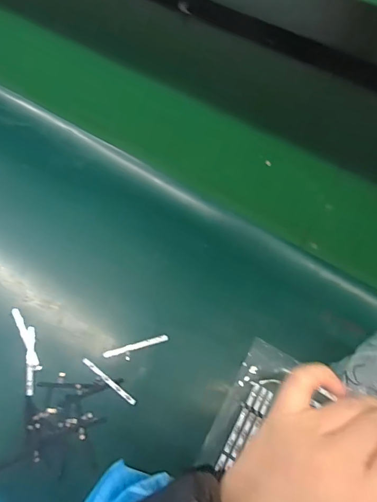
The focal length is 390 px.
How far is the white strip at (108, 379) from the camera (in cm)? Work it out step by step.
Endpoints: (82, 359), (135, 404)
Physical span ≈ 6.2 cm
Span in the image = sqrt((135 - 82)^2 + (404 - 359)^2) = 70 px
Depth = focal length * physical span / span in the image = 390 * 6.2 / 70 = 34.5 cm
